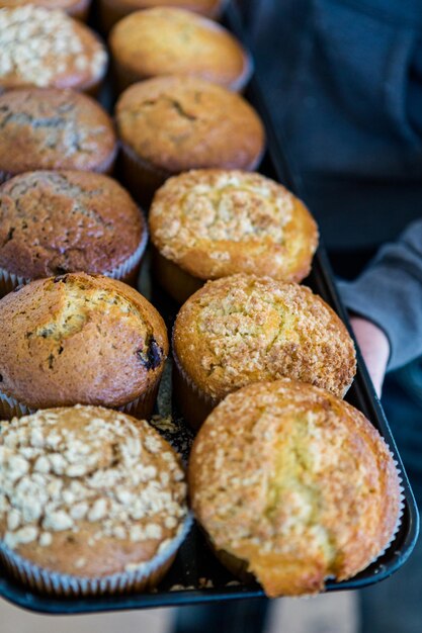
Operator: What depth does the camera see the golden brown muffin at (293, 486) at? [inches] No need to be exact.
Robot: 16 inches
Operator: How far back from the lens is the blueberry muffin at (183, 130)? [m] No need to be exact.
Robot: 0.59 metres
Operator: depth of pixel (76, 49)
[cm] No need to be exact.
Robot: 63 centimetres
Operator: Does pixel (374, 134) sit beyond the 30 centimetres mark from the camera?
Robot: yes
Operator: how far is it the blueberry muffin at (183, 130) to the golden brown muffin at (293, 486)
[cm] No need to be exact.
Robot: 25 centimetres
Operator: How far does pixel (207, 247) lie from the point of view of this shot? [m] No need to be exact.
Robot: 0.53 metres
